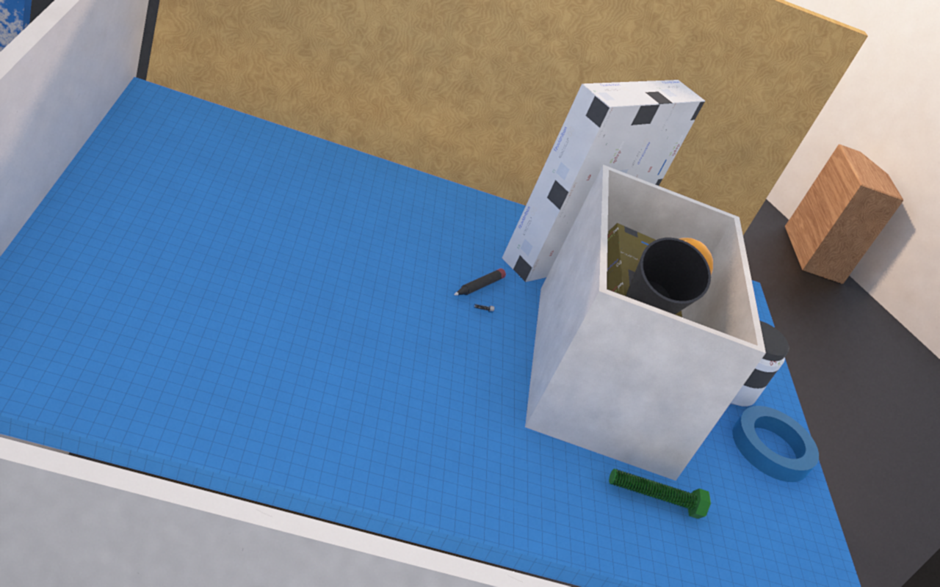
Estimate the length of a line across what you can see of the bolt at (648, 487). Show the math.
Physical size ≈ 12.4 cm
Opposite edges: (610, 476), (709, 506)
Size in pixels = √((709 − 610)² + (506 − 476)²) = 103 px
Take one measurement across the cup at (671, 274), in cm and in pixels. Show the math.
Physical size ≈ 8.9 cm
Opposite edges: (639, 262), (708, 288)
Size in pixels = √((708 − 639)² + (288 − 262)²) = 74 px
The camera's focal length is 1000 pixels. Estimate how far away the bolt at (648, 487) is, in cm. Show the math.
Depth = focal length × physical size / size in pixels = 1000 × 12.4 / 103 = 120.4 cm
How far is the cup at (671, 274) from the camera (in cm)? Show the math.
Depth = focal length × physical size / size in pixels = 1000 × 8.9 / 74 = 120.3 cm
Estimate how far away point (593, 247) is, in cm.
120.0
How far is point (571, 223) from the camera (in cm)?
142.1
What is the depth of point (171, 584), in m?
0.862
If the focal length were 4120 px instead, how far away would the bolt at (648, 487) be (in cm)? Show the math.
Depth = focal length × physical size / size in pixels = 4120 × 12.4 / 103 = 496.0 cm
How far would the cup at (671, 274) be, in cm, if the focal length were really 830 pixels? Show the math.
Depth = focal length × physical size / size in pixels = 830 × 8.9 / 74 = 99.8 cm
